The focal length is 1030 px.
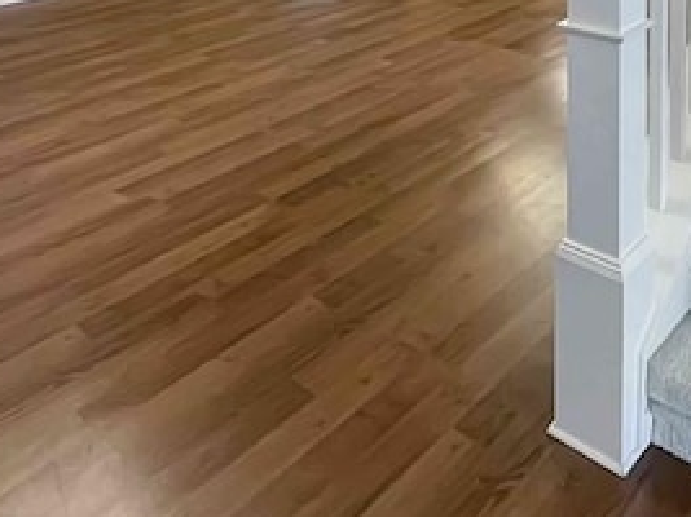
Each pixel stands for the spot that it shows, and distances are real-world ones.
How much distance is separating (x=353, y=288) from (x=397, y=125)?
5.07ft

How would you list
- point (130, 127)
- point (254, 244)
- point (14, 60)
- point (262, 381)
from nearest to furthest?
point (262, 381) → point (254, 244) → point (130, 127) → point (14, 60)

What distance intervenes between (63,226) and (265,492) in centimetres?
167

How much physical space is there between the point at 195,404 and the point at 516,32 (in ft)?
13.5

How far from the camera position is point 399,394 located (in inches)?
101

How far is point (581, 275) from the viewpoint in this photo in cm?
218

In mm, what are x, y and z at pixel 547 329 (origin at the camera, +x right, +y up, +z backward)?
(551, -191, -2815)

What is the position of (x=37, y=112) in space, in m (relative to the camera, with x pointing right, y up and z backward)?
(-1.42, 0.68, -4.78)

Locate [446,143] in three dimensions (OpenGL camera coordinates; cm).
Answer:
(42, 48, -423)

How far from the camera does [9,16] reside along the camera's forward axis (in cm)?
666

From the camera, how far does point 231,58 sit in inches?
220

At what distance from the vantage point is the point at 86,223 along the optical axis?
358cm

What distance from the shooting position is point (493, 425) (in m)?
2.43

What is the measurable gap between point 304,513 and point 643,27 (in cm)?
120

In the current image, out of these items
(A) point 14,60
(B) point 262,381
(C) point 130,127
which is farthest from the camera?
(A) point 14,60

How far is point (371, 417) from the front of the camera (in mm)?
2475

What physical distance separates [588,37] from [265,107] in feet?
9.60

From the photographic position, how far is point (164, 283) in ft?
10.3

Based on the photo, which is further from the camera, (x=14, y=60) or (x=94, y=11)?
(x=94, y=11)

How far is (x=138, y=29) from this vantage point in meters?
6.27

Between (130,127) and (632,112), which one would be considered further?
(130,127)

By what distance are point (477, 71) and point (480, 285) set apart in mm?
2427

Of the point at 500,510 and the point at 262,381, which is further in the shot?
the point at 262,381
